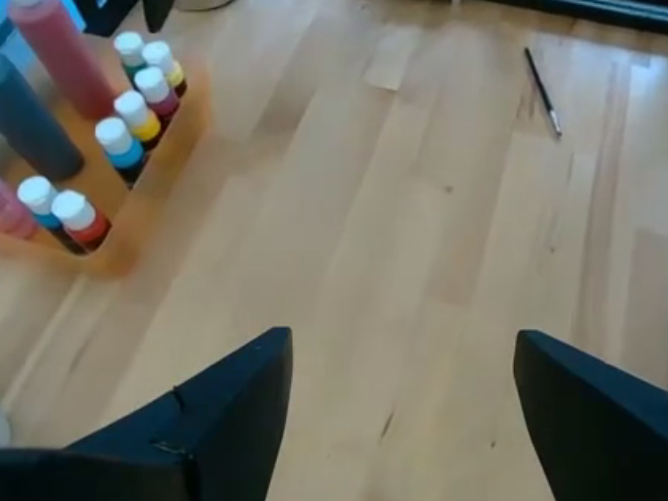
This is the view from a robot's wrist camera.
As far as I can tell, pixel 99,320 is 49.6 cm from the camera.
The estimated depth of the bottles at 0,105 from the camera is 47.8 cm.
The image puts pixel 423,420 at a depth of 43.5 cm.
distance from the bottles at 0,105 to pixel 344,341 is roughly 37.9 cm
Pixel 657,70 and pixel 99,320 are 68.8 cm apart.
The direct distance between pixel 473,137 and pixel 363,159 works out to 12.7 cm.
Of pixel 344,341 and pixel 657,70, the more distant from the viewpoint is pixel 657,70.
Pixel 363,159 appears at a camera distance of 56.8 cm.
